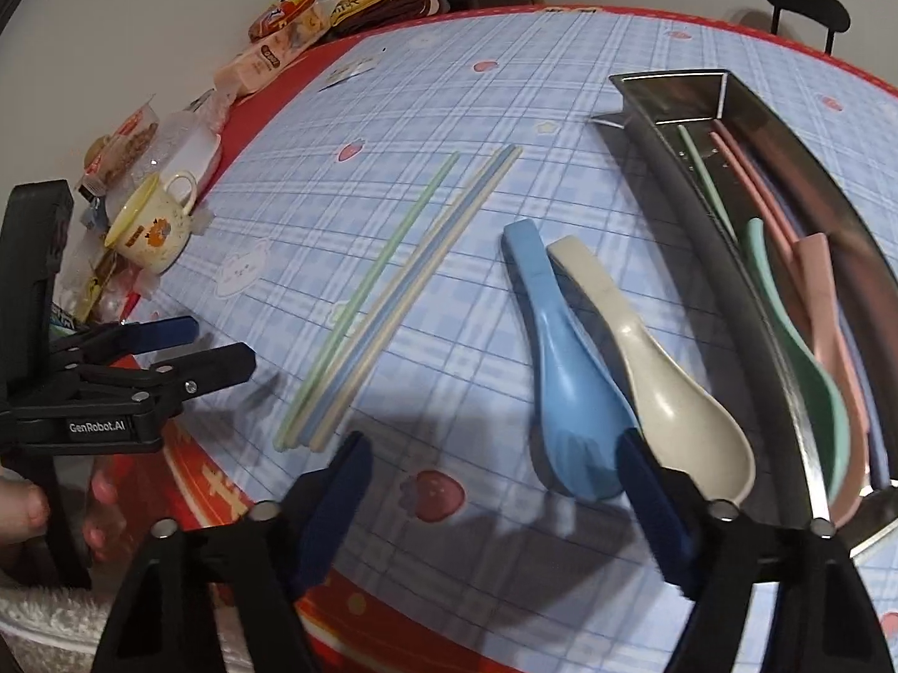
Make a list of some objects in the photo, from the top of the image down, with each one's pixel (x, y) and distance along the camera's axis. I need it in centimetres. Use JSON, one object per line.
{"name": "pink chopstick", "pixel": [731, 149], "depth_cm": 20.1}
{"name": "pink chopstick", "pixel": [781, 237], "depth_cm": 16.2}
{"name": "blue spoon", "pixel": [584, 415], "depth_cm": 14.6}
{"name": "beige spoon", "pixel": [686, 429], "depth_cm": 13.4}
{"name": "green chopstick", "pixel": [282, 440], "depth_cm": 18.7}

